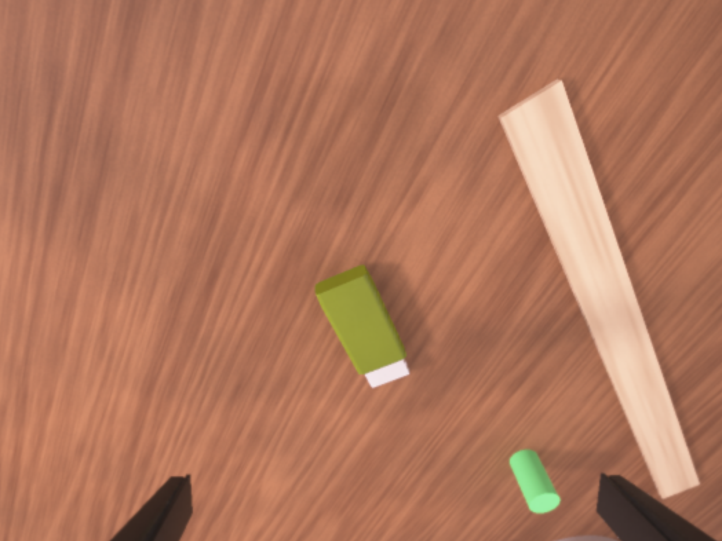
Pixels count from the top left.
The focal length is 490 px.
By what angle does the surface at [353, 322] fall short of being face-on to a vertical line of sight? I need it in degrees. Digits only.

0

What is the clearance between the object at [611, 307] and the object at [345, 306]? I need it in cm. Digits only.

6.2

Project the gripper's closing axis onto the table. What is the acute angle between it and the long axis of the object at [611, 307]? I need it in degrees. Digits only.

57

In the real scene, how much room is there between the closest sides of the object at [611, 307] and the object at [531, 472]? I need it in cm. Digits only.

4.5

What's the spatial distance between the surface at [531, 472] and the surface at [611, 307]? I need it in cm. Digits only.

8.7

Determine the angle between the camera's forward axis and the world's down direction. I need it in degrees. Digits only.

29

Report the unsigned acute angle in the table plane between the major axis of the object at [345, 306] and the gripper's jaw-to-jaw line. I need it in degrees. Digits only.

66

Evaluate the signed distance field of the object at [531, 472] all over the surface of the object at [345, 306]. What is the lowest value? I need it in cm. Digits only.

8.4

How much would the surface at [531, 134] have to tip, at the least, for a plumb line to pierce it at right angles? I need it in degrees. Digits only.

0

